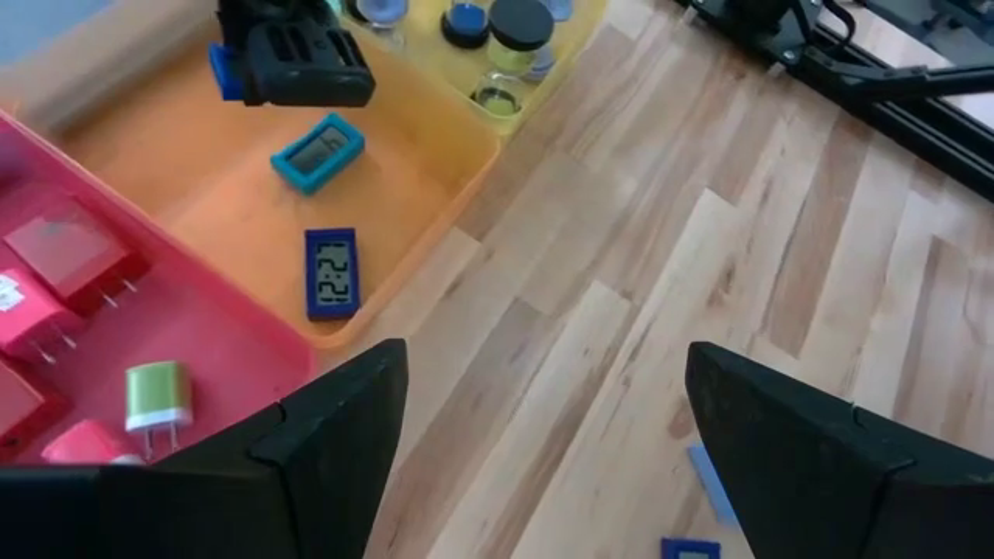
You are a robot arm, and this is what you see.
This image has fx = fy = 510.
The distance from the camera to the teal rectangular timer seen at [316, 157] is 36.9 cm.
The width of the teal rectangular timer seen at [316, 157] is 3.7 cm.
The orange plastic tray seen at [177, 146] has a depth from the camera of 36.3 cm.
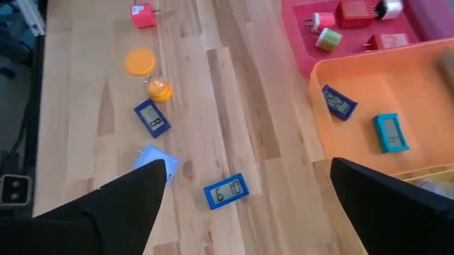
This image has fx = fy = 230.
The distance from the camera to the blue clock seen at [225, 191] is 34.8 cm.
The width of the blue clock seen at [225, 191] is 3.5 cm.
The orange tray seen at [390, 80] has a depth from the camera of 40.9 cm.
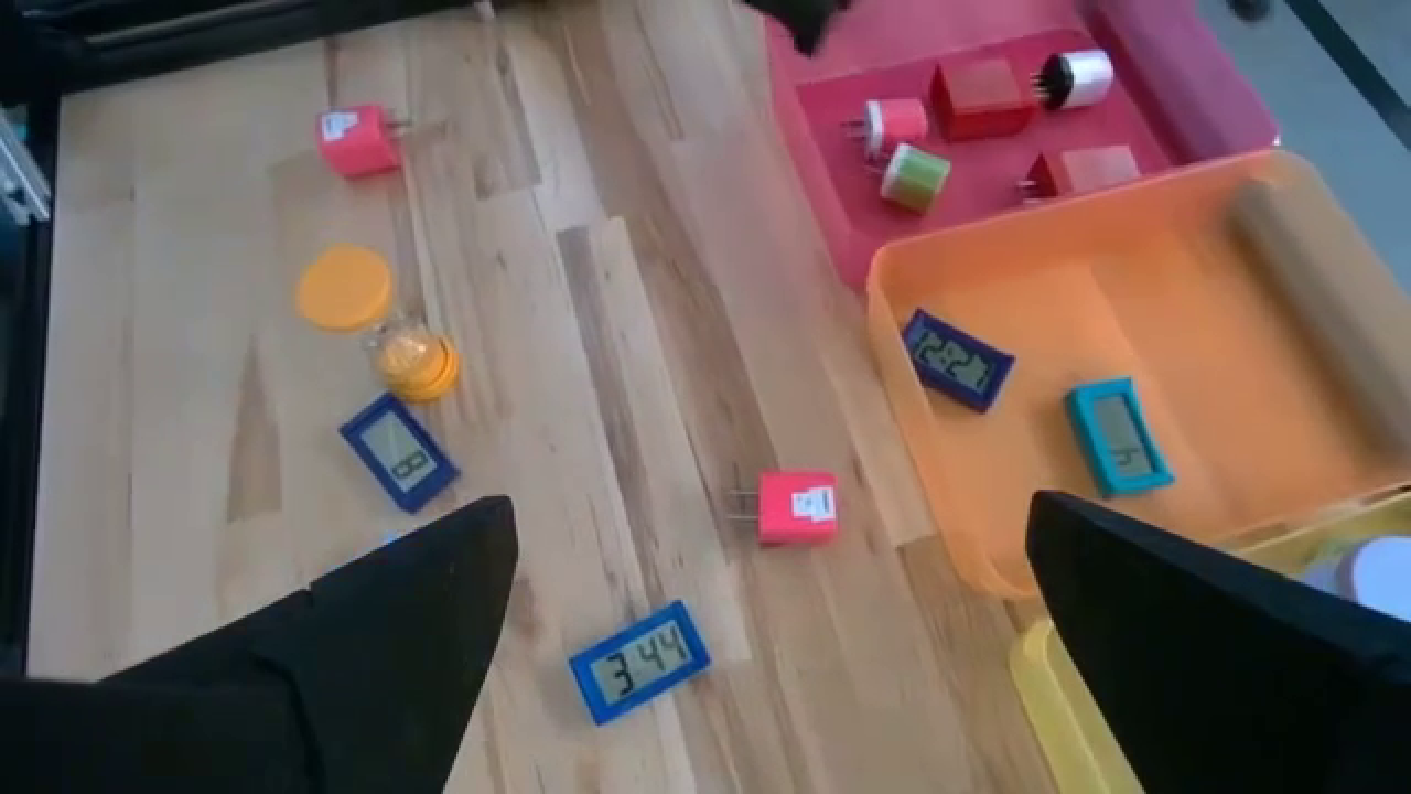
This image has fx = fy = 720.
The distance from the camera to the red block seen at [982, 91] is 45.7 cm.
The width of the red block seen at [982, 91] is 6.2 cm.
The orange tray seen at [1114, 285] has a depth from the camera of 43.3 cm.
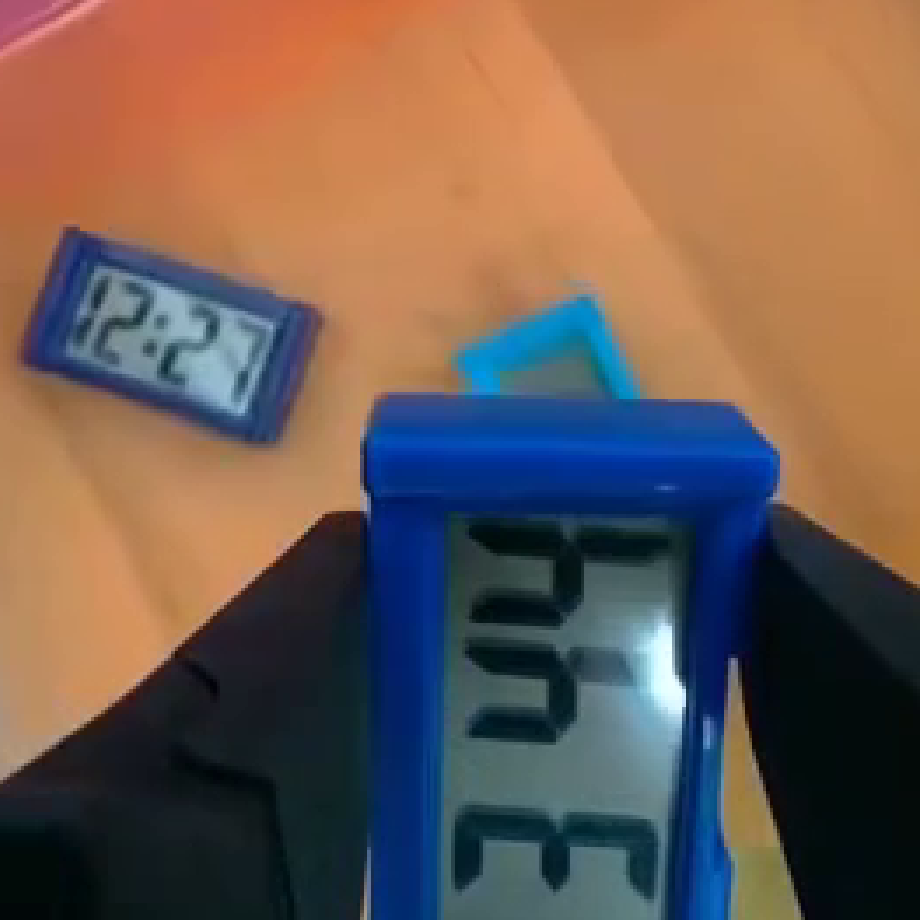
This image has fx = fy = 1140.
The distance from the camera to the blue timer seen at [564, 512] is 9.1 cm.
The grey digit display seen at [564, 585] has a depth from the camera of 9.3 cm.
